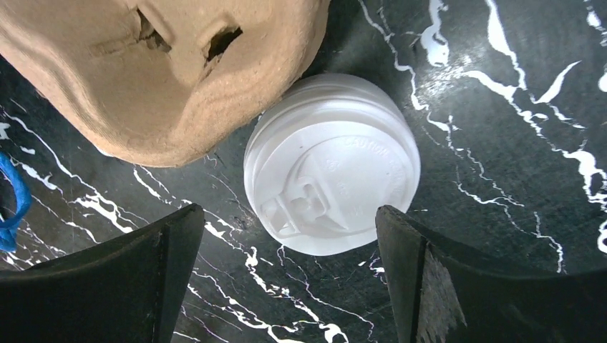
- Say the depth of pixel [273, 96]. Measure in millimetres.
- Somewhere near 99 mm.
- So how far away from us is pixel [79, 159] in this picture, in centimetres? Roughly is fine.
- Somewhere near 23 cm.
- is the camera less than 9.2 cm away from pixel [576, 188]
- no
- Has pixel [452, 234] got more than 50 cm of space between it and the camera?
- no
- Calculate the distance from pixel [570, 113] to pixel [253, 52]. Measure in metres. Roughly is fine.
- Looks like 0.17 m.
